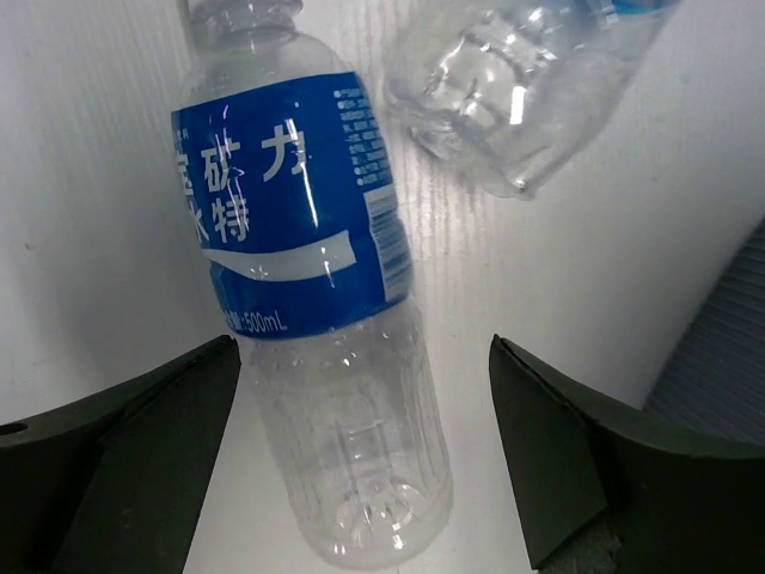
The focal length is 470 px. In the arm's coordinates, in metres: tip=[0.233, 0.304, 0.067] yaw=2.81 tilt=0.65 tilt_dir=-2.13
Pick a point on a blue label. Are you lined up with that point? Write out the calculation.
Blue label: at (285, 168)
Going straight down, the gripper lands at: (347, 301)
Error right in the image ≈ -0.021 m
Error up in the image ≈ 0.054 m
Image right, in the arm's axes = (cos(yaw), sin(yaw)) = (cos(2.81), sin(2.81)) = (-0.946, 0.326)
Image up, in the arm's axes = (-sin(yaw), cos(yaw)) = (-0.326, -0.946)
Move = error right · image right + error up · image up = -0.021 · (-0.946, 0.326) + 0.054 · (-0.326, -0.946) = (0.002, -0.058) m
Target = tip + move = (0.233, 0.304) + (0.002, -0.058) = (0.235, 0.246) m
Length of the move = √(0.002² + (-0.058)²) = 0.058 m
Lined up (within 0.02 m)? 0.058 ≥ 0.02, so no
